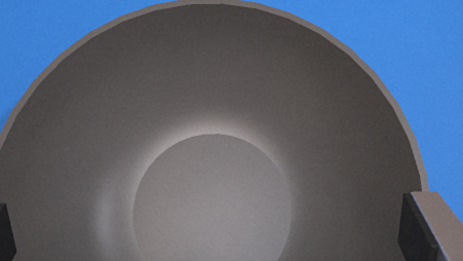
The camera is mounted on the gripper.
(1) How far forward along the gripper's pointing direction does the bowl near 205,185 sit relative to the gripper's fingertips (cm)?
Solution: Approximately 9.7 cm.
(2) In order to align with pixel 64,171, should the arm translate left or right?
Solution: left
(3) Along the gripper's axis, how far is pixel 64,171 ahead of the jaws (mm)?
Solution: Something like 87 mm.
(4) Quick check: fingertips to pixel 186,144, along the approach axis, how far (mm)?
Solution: Roughly 110 mm ahead of the tips.
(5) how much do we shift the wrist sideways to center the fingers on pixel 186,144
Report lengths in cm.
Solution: Maybe 1.7 cm left.
